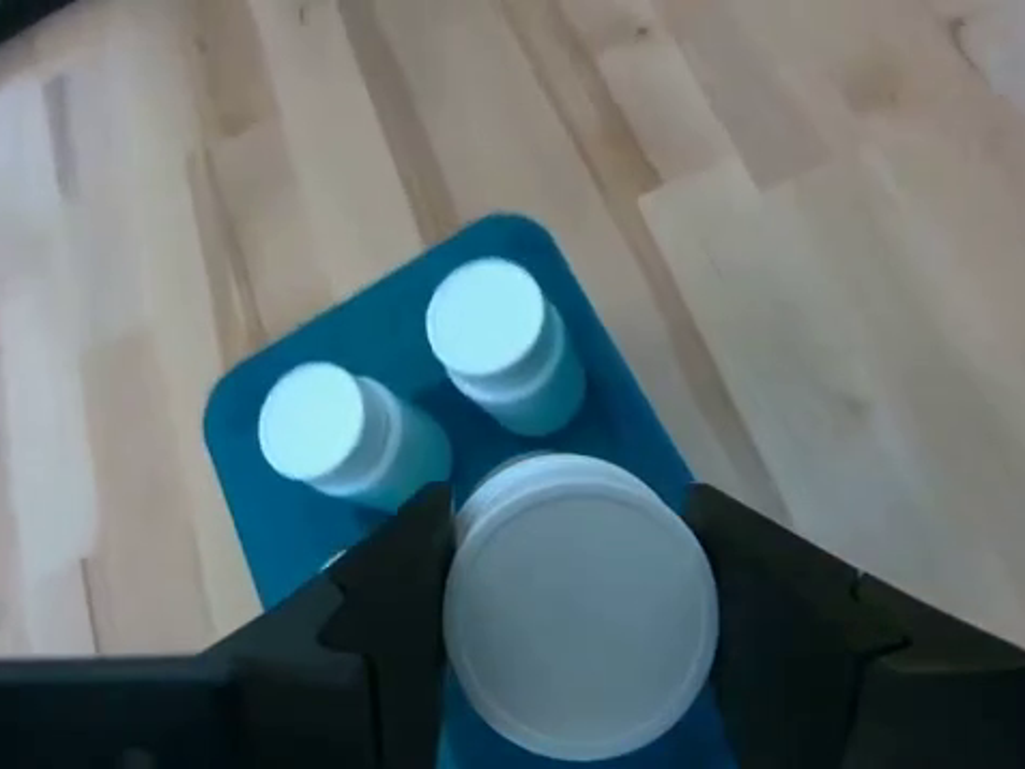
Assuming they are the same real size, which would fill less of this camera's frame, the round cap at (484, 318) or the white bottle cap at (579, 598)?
the round cap
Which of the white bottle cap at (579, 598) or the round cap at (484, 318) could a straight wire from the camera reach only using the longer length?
the round cap
